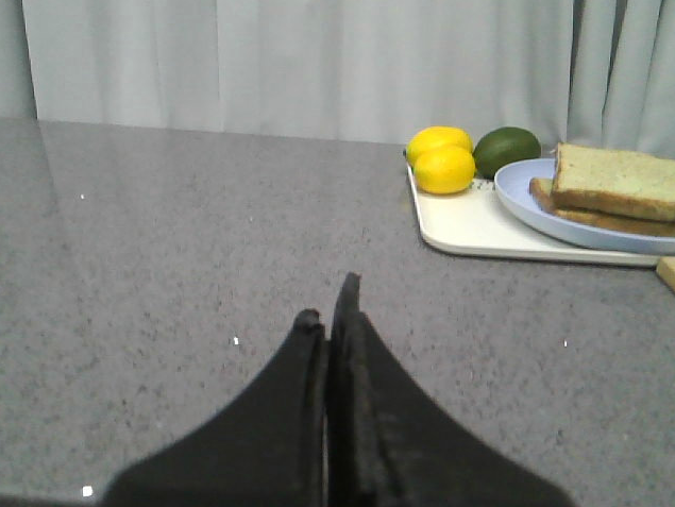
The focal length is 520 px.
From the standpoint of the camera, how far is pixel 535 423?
30.1 cm

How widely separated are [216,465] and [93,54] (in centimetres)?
84.2

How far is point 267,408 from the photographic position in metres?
0.078

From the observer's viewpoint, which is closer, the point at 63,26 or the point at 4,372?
the point at 4,372

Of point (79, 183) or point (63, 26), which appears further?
point (63, 26)

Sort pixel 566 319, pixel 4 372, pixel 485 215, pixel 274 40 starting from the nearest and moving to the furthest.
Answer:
pixel 4 372
pixel 566 319
pixel 485 215
pixel 274 40

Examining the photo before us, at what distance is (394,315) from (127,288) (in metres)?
0.206

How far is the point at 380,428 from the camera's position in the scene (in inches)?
2.92

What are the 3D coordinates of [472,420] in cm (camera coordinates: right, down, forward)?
(7.6, 9.4, 30.0)

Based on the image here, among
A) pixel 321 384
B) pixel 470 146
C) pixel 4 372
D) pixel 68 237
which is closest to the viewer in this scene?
pixel 321 384

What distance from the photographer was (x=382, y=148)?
77.4 centimetres

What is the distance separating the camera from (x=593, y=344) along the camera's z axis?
0.365 metres

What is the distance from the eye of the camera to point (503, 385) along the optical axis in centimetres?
32.6

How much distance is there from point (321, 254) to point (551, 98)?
497 mm

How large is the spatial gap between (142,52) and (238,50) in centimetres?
14.2

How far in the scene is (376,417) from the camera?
3.03 inches

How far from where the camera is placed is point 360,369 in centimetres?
9.4

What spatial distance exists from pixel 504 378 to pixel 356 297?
230 mm

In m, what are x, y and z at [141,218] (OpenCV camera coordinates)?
(-0.193, -0.035, 0.517)

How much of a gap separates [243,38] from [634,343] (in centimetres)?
62.3

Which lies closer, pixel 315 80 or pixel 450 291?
pixel 450 291

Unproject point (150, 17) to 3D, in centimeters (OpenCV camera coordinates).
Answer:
(-26.5, -33.5, 73.1)

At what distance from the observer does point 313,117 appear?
0.793 m
